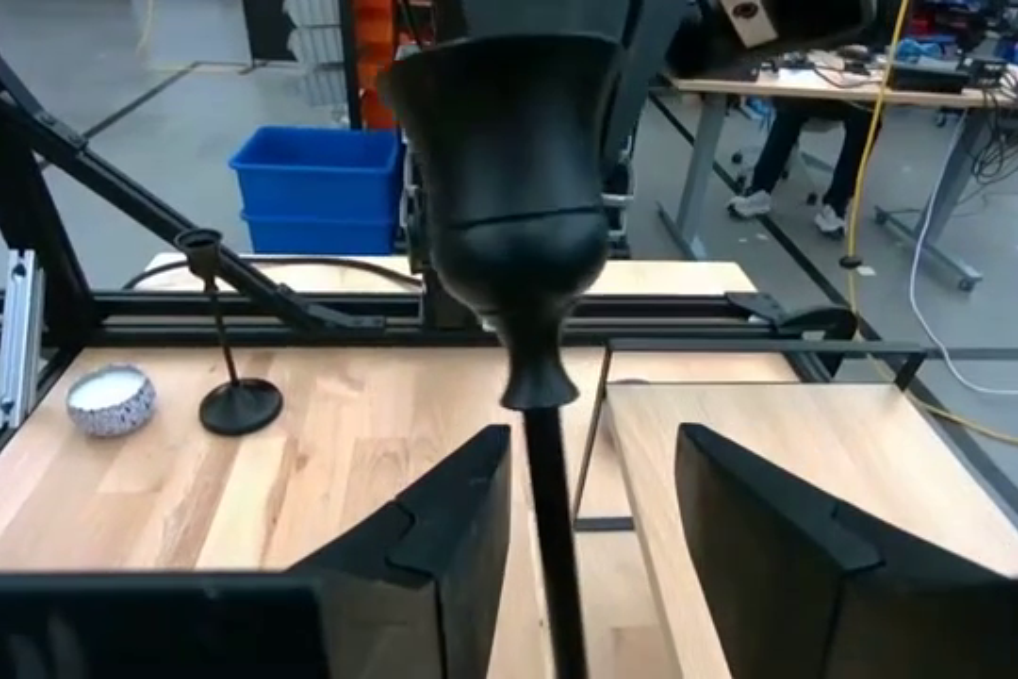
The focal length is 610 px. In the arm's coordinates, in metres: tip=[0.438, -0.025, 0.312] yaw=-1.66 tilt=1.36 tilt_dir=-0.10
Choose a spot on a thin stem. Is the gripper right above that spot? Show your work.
Thin stem: at (547, 529)
Spot straight below the gripper: (591, 448)
Gap right in the image ≈ -0.008 m
Gap up in the image ≈ -0.019 m
Image right, in the arm's axes = (cos(yaw), sin(yaw)) = (cos(-1.66), sin(-1.66)) = (-0.089, -0.996)
Image up, in the arm's axes = (-sin(yaw), cos(yaw)) = (0.996, -0.089)
Move = gap right × image right + gap up × image up = -0.008 × (-0.089, -0.996) + (-0.019) × (0.996, -0.089) = (-0.018, 0.010) m
New position = tip + move = (0.438, -0.025) + (-0.018, 0.010) = (0.420, -0.015) m
Distance to move = √((-0.018)² + 0.010²) = 0.021 m
Lined up (within 0.02 m)? 0.021 ≥ 0.02, so no
